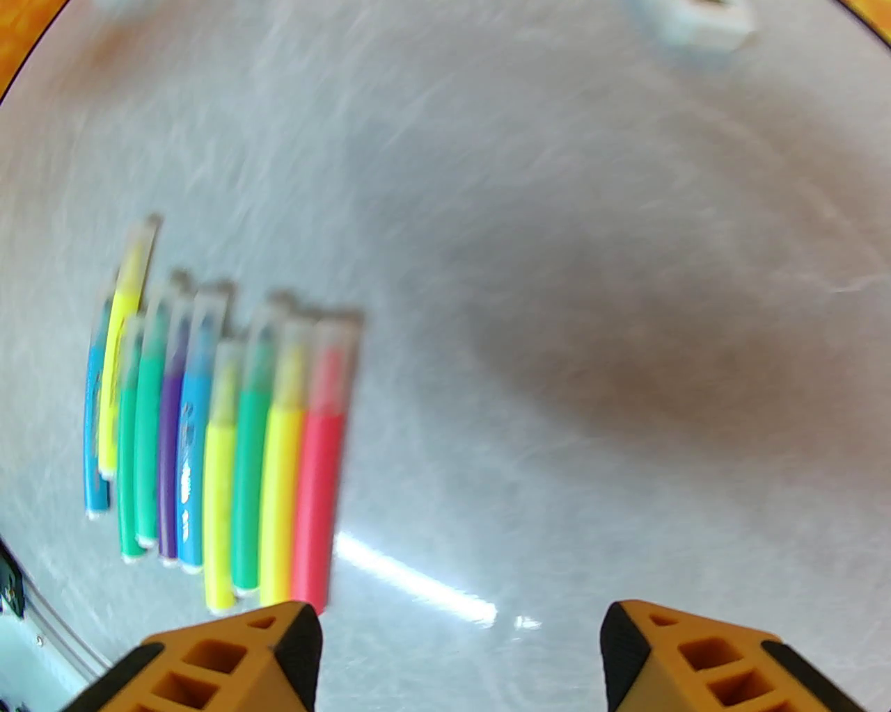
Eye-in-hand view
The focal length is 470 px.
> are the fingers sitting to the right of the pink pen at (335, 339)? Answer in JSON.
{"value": true}
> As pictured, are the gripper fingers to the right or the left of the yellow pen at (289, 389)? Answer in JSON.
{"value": "right"}
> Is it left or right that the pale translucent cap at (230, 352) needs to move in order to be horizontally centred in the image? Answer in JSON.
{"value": "right"}
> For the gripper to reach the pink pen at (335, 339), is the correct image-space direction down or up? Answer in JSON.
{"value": "up"}
